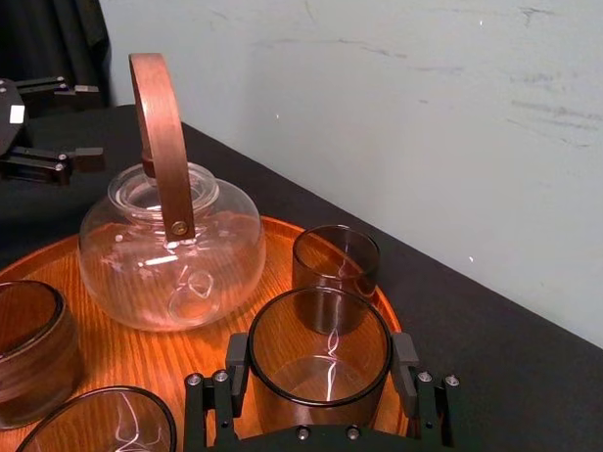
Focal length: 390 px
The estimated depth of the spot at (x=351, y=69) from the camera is 400 millimetres.
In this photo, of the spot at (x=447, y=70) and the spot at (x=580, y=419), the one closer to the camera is the spot at (x=580, y=419).
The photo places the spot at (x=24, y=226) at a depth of 413 millimetres.
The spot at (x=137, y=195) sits 277 millimetres from the camera.
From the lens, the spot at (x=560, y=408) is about 252 millimetres away.
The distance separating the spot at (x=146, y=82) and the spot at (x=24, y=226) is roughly 296 millimetres.
